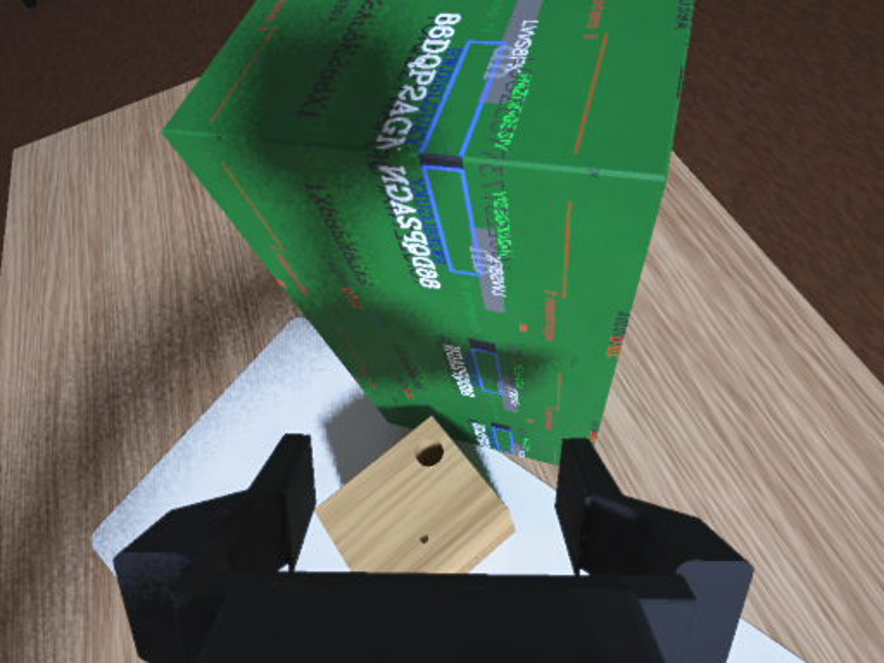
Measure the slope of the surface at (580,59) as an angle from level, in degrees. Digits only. 0
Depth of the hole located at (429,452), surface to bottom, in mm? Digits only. 20
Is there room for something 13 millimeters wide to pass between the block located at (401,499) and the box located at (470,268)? No.
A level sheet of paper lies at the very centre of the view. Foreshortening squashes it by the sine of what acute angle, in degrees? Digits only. 60
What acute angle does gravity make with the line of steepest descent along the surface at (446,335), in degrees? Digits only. 0
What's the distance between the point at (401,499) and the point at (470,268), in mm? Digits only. 144
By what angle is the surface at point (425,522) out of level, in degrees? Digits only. 0
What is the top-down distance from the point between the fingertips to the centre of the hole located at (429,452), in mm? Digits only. 47
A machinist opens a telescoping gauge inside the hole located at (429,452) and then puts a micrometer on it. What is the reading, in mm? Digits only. 15
